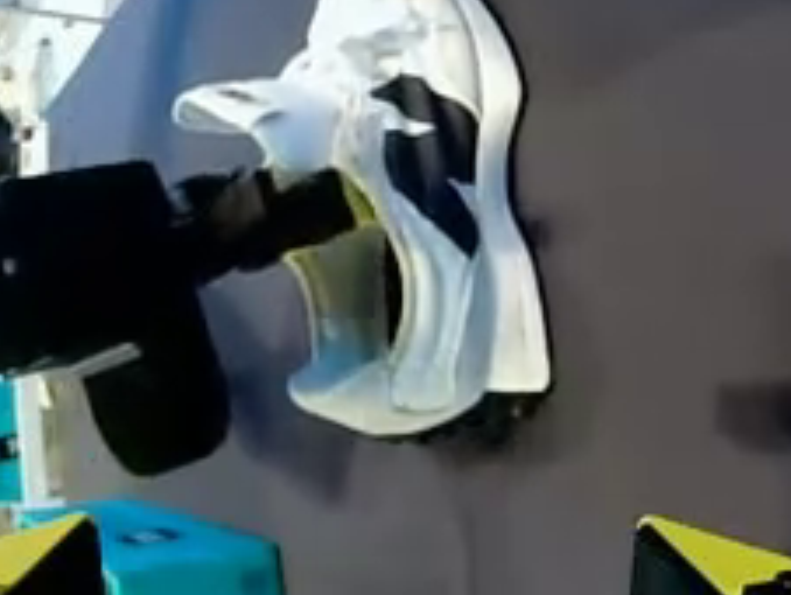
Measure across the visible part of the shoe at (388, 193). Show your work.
Actual size ≈ 21.3 cm
Edge pixels: (314, 15), (476, 403)
Size in the image = √((476 − 314)² + (403 − 15)²) = 420 px
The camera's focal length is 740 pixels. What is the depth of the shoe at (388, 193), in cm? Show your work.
Depth = focal length × actual size / size in the image = 740 × 21.3 / 420 = 37.5 cm
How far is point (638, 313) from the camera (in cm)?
32.7
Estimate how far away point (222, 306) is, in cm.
64.3
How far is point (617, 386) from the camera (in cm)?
33.3
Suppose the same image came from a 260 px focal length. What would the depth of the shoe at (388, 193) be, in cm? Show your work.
Depth = focal length × actual size / size in the image = 260 × 21.3 / 420 = 13.2 cm
